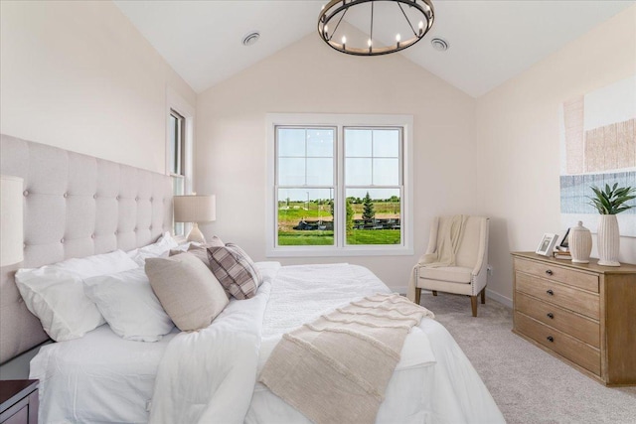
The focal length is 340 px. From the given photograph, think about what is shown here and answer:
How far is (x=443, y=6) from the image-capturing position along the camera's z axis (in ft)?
10.7

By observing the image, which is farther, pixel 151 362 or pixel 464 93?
pixel 464 93

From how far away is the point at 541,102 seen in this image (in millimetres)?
3395

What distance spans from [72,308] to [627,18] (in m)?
3.94

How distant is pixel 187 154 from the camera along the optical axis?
4062 millimetres

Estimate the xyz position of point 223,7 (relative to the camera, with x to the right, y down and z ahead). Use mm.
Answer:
(-836, -1803, 3012)

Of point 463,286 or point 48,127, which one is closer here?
point 48,127

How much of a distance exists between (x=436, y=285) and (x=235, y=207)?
8.41ft

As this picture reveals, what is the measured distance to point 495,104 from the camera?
4.11 metres

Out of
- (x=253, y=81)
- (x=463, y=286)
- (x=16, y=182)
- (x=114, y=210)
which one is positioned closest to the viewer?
(x=16, y=182)

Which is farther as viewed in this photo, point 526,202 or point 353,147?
point 353,147

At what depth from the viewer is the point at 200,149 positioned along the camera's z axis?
4.29 m

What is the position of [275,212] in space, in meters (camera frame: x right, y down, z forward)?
(-0.55, 0.01, 4.41)

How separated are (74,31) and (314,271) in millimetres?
2242

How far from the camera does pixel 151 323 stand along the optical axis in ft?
4.97

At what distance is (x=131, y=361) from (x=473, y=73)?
4356mm

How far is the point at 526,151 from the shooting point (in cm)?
361

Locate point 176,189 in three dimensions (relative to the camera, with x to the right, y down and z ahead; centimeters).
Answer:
(-162, -26, 392)

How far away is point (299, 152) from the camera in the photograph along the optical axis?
14.7 feet

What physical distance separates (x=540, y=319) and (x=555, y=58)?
94.1 inches

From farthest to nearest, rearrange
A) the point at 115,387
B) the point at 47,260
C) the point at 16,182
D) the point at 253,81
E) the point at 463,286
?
the point at 253,81 > the point at 463,286 > the point at 47,260 > the point at 115,387 > the point at 16,182

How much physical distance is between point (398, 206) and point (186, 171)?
8.95 feet

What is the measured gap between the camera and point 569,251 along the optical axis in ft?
8.81
